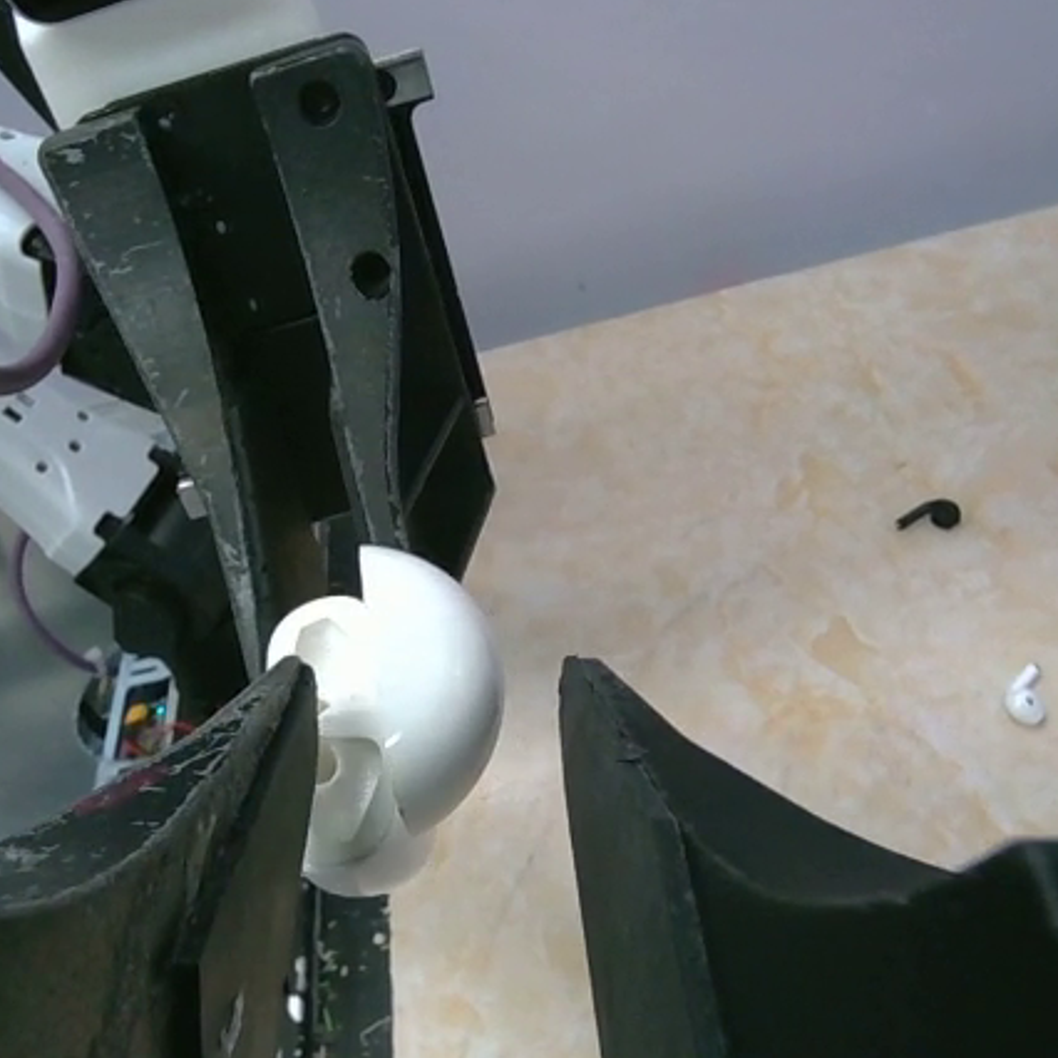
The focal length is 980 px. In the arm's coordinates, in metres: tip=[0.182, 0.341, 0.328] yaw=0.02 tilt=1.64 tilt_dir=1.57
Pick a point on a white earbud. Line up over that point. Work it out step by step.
White earbud: at (1024, 694)
Going straight down, the gripper lands at: (444, 676)
Error right in the picture ≈ 0.205 m
Error up in the picture ≈ 0.169 m
Picture right, in the arm's axes = (cos(yaw), sin(yaw)) = (cos(0.02), sin(0.02)) = (1.000, 0.020)
Picture up, in the arm's axes = (-sin(yaw), cos(yaw)) = (-0.020, 1.000)
Move = error right × picture right + error up × picture up = 0.205 × (1.000, 0.020) + 0.169 × (-0.020, 1.000) = (0.202, 0.173) m
Goal = tip + move = (0.182, 0.341) + (0.202, 0.173) = (0.384, 0.514) m
Length of the move = √(0.202² + 0.173²) = 0.266 m
Lined up to begin with (within 0.02 m)? 0.266 ≥ 0.02, so no
